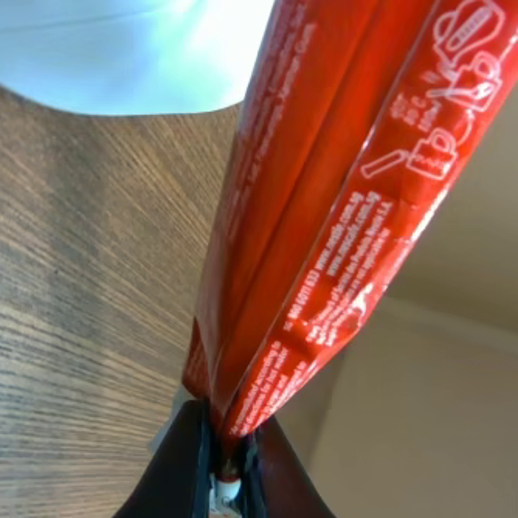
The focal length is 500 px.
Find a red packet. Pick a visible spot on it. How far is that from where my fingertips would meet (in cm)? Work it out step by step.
Where the fingertips would meet: at (226, 425), depth ≈ 9.5 cm
Red packet: at (404, 41), depth ≈ 5.3 cm
Forward = object depth − fingertip depth = 5.3 − 9.5 = -4.2 cm
Right of the fingertips ≈ 1.9 cm
Down from the fingertips ≈ -5.6 cm
Total distance = √(forward² + right² + down²) = √((-4.2)² + 1.9² + (-5.6)²) = 7.3 cm
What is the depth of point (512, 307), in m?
0.62
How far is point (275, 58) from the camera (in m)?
0.06
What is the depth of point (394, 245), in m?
0.06
